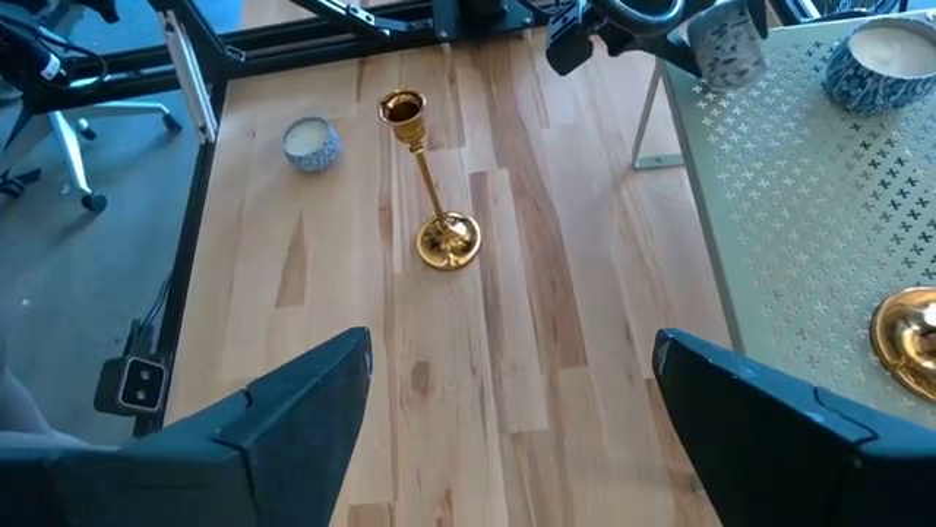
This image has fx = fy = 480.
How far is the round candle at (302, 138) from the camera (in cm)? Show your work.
Actual size ~ 5.2 cm
Opposite edges: (286, 147), (326, 127)
Size in the image = sqrt((326 - 286)**2 + (147 - 127)**2) = 45 px
Depth = focal length * actual size / size in the image = 480 * 5.2 / 45 = 55.5 cm
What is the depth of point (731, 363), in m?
0.084
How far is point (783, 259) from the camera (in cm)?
28.8
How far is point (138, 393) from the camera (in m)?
0.425
